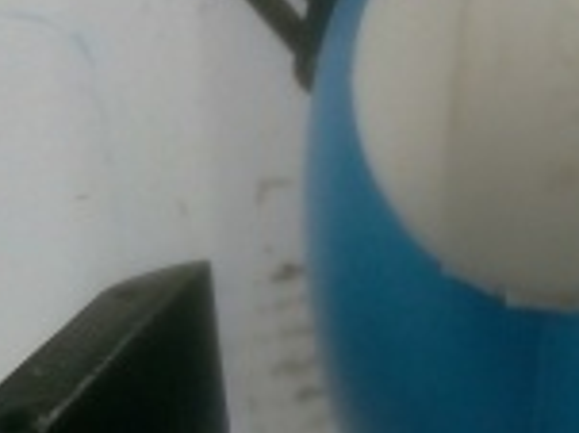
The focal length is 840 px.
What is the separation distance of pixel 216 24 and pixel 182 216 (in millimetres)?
74

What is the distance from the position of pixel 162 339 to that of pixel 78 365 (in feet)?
0.041

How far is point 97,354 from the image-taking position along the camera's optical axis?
8.2 centimetres

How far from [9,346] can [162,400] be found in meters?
0.263

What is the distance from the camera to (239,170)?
1.062 ft

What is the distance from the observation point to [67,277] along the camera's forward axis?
13.13 inches

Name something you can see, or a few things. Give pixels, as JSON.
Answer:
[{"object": "bottle", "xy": [542, 400]}]

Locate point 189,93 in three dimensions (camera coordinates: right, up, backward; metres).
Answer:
(-0.035, 0.045, -0.331)

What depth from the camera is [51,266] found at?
0.335 meters

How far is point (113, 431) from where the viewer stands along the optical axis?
81mm

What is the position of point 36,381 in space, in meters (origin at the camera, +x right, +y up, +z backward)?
(-0.022, -0.015, -0.079)

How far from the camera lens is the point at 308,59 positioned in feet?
0.445

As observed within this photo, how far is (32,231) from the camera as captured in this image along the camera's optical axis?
1.111ft

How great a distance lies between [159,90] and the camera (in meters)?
0.334
